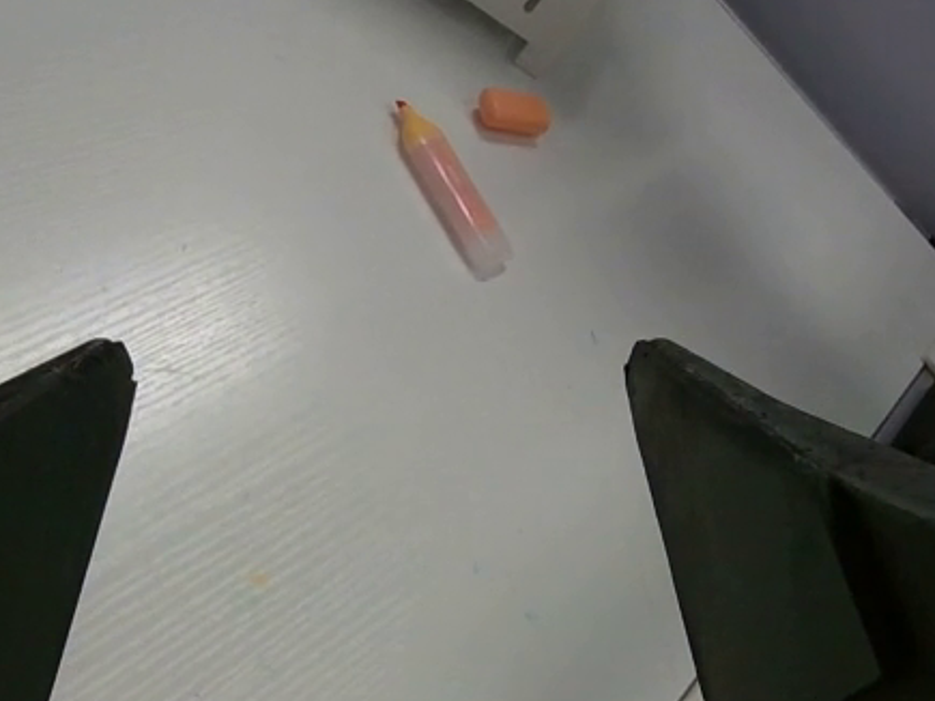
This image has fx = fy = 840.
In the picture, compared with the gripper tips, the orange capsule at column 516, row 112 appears higher.
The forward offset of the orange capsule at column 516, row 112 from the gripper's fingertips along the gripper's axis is 28.1 cm.
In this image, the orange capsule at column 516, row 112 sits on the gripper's right.
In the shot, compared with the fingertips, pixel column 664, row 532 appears lower.
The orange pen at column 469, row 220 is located 27.4 cm from the end effector's fingertips.
